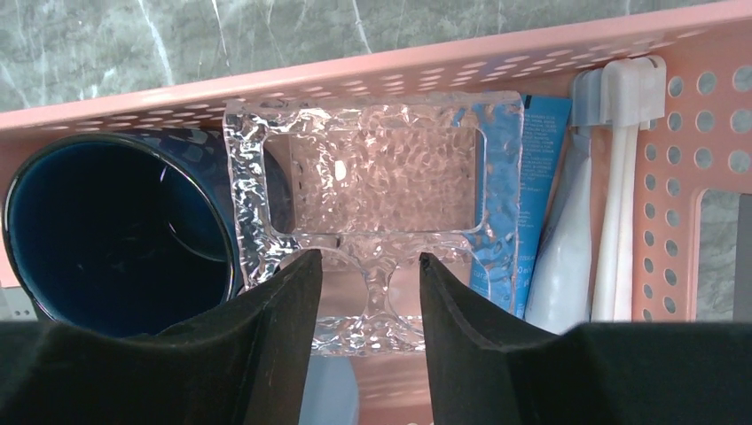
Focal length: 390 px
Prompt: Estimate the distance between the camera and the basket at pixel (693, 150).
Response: around 15.9cm

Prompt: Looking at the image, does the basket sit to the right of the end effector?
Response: yep

